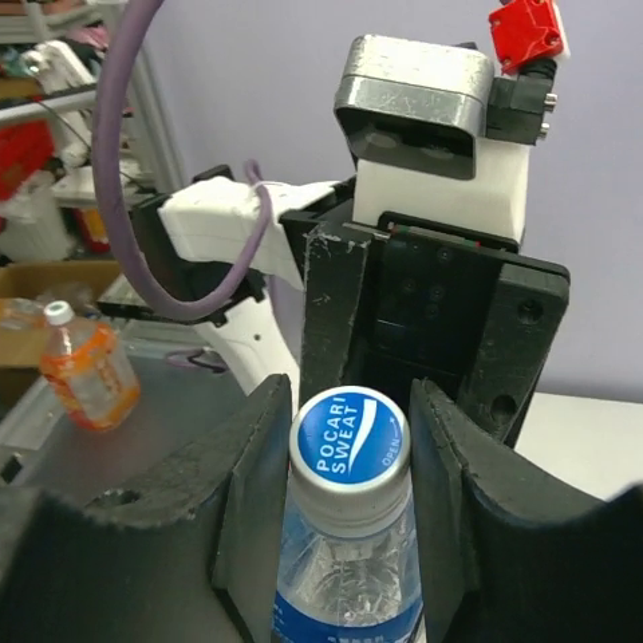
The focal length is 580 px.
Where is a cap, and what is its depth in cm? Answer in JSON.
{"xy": [351, 488], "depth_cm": 13.0}
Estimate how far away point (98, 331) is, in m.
0.801
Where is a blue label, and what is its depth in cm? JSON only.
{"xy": [351, 425], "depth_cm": 14.0}
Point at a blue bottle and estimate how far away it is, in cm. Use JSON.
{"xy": [347, 599], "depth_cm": 15.4}
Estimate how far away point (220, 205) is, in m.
0.435
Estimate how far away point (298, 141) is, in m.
0.696
